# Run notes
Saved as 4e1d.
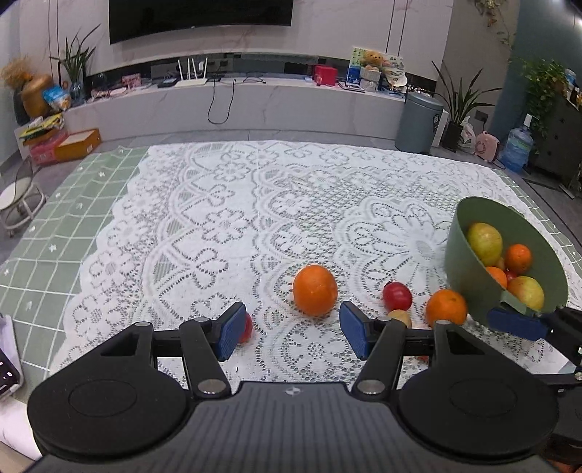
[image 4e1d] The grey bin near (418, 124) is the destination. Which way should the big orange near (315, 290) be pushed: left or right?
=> Right
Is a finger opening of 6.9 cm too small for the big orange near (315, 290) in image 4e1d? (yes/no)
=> No
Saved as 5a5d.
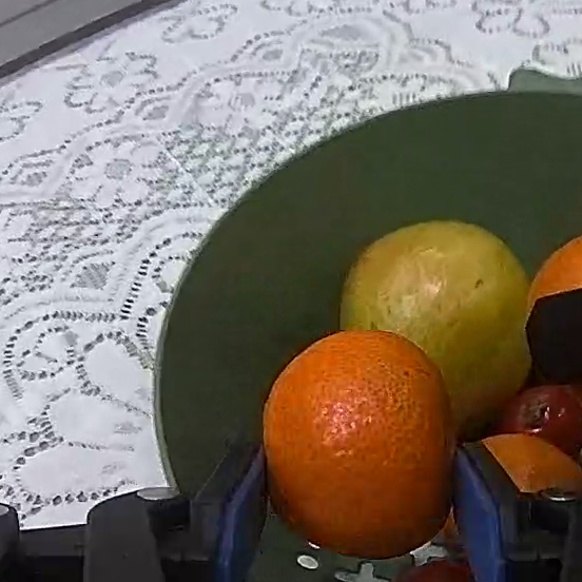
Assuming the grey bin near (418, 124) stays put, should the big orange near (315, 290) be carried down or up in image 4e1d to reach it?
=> Up
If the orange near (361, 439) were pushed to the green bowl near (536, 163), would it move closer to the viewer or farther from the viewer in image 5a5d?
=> Farther
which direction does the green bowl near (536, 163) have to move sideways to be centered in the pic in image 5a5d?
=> Left
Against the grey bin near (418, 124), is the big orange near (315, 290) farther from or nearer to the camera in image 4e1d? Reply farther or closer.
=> Closer
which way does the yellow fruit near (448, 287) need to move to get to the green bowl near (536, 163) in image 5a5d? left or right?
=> Right
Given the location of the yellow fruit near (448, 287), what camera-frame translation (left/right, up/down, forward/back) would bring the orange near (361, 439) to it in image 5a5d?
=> Right 2.5 cm / up 2.6 cm / forward 9.0 cm
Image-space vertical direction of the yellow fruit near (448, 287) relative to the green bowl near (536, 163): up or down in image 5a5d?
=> Down
